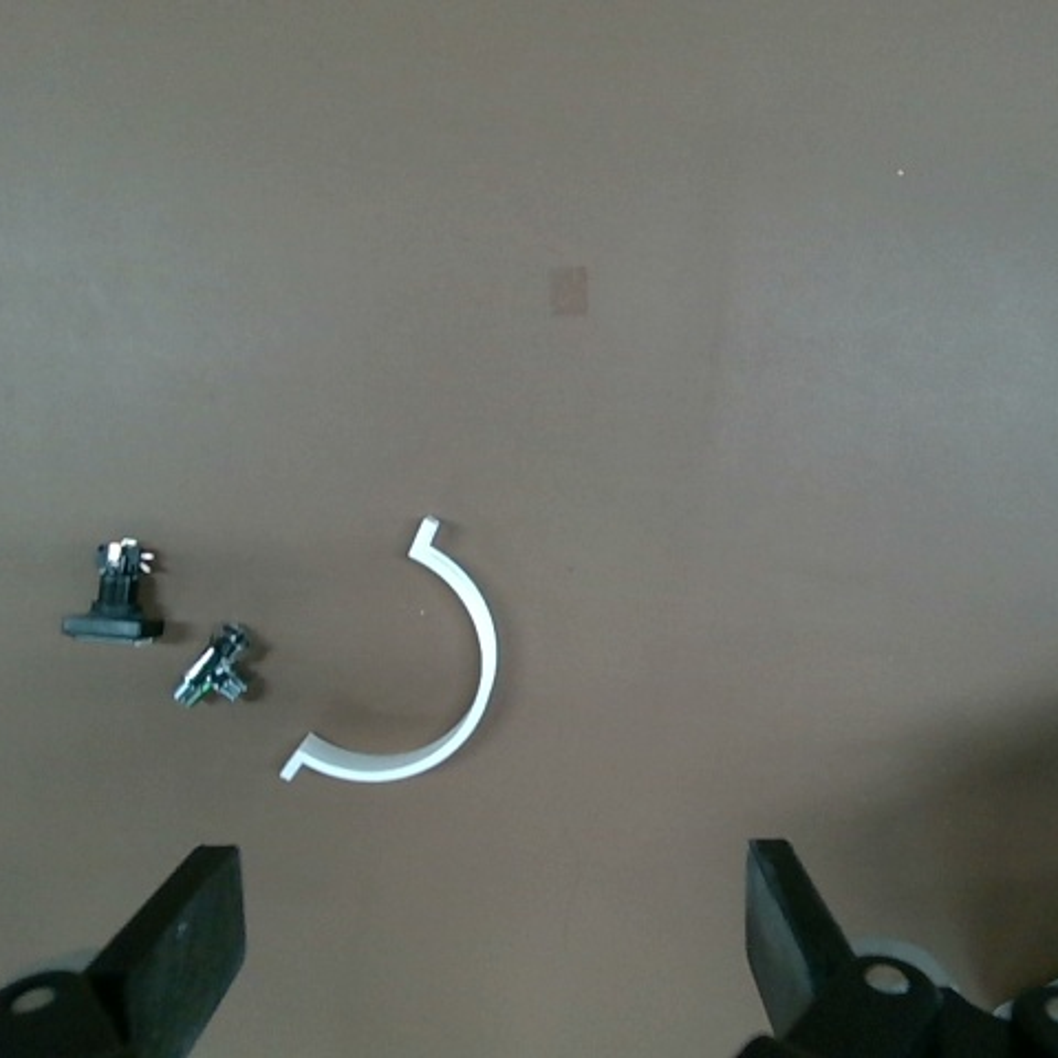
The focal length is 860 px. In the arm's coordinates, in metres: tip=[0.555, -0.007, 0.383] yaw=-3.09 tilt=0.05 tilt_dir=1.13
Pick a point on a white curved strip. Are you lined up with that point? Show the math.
White curved strip: at (318, 754)
Where the gripper would land: (551, 557)
Offset right in the picture: about -0.153 m
Offset up in the picture: about -0.125 m
Picture right, in the arm's axes = (cos(yaw), sin(yaw)) = (cos(-3.09), sin(-3.09)) = (-0.999, -0.052)
Picture up, in the arm's axes = (-sin(yaw), cos(yaw)) = (0.052, -0.999)
Move = offset right * picture right + offset up * picture up = -0.153 * (-0.999, -0.052) + (-0.125) * (0.052, -0.999) = (0.146, 0.133) m
New position = tip + move = (0.555, -0.007) + (0.146, 0.133) = (0.701, 0.126) m
Length of the move = sqrt(0.146^2 + 0.133^2) = 0.197 m
Lined up (within 0.02 m)? 0.197 >= 0.02, so no
